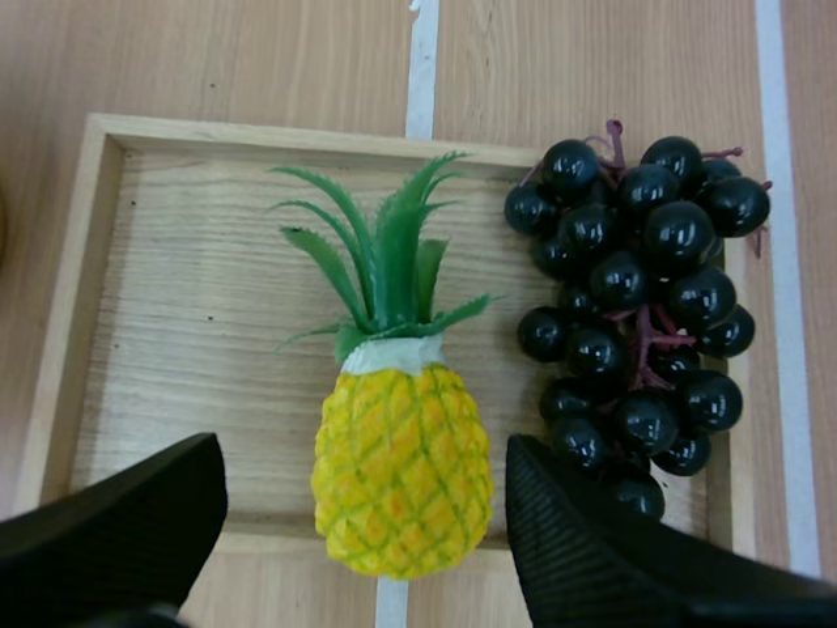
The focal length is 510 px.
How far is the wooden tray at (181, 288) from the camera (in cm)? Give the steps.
Actual size ≈ 15.6 cm
Edge pixels: (273, 550), (309, 131)
Size in pixels = √((309 - 273)² + (550 - 131)²) = 421 px
Distance from the camera = focal length × actual size / size in pixels = 510 × 15.6 / 421 = 18.9 cm
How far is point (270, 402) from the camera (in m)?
0.20
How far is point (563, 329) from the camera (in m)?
0.18
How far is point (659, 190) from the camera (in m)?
0.17
